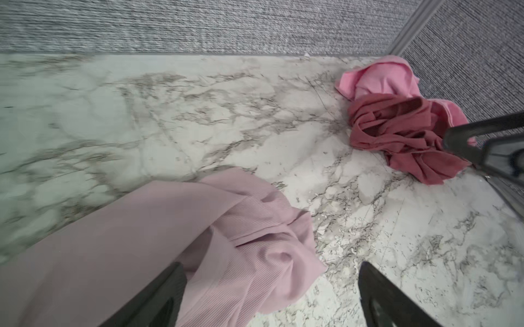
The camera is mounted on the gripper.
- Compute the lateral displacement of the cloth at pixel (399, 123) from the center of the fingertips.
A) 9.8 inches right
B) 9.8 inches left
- A)
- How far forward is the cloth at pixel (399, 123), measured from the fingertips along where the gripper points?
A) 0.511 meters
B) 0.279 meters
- B)
